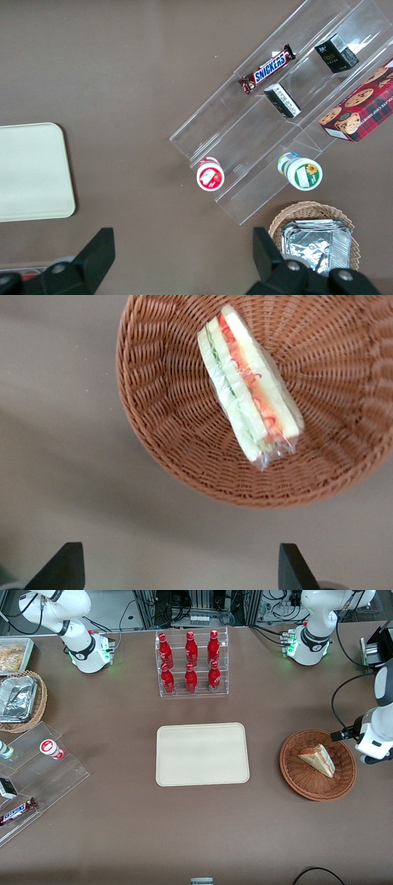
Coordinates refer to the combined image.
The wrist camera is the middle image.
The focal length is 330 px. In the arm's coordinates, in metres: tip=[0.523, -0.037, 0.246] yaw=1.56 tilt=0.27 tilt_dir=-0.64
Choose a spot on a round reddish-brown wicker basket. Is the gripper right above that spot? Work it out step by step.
Round reddish-brown wicker basket: pixel (181, 446)
Spot straight below the gripper: (230, 407)
Gap right in the picture ≈ -0.054 m
Gap up in the picture ≈ -0.042 m
Picture right, in the arm's axes = (cos(yaw), sin(yaw)) = (cos(1.56), sin(1.56)) = (0.011, 1.000)
Picture up, in the arm's axes = (-sin(yaw), cos(yaw)) = (-1.000, 0.011)
Move = gap right × picture right + gap up × picture up = -0.054 × (0.011, 1.000) + (-0.042) × (-1.000, 0.011) = (0.041, -0.054) m
Target = tip + move = (0.523, -0.037) + (0.041, -0.054) = (0.564, -0.091) m
Distance to move = √(0.041² + (-0.054)²) = 0.068 m
Lined up (within 0.02 m)? 0.068 ≥ 0.02, so no
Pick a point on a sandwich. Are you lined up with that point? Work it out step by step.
Sandwich: pixel (248, 385)
Spot straight below the gripper: (230, 407)
Gap right in the picture ≈ 0.023 m
Gap up in the picture ≈ 0.047 m
Picture right, in the arm's axes = (cos(yaw), sin(yaw)) = (cos(1.56), sin(1.56)) = (0.011, 1.000)
Picture up, in the arm's axes = (-sin(yaw), cos(yaw)) = (-1.000, 0.011)
Move = gap right × picture right + gap up × picture up = 0.023 × (0.011, 1.000) + 0.047 × (-1.000, 0.011) = (-0.047, 0.024) m
Target = tip + move = (0.523, -0.037) + (-0.047, 0.024) = (0.476, -0.013) m
Distance to move = √((-0.047)² + 0.024²) = 0.053 m
Lined up (within 0.02 m)? 0.053 ≥ 0.02, so no
